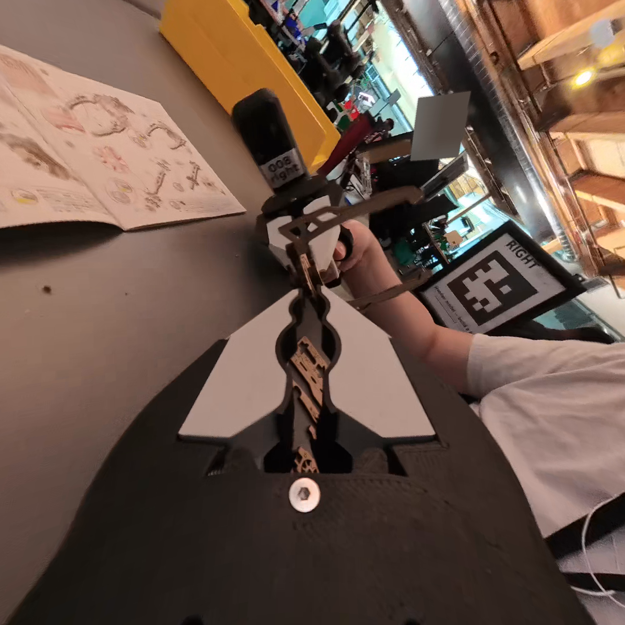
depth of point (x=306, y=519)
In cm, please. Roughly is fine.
approx. 5 centimetres
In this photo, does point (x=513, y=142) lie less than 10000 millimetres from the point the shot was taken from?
yes
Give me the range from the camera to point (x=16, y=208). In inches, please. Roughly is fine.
approx. 5 inches
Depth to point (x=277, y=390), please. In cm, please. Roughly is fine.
approx. 8 centimetres
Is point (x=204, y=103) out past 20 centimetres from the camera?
yes
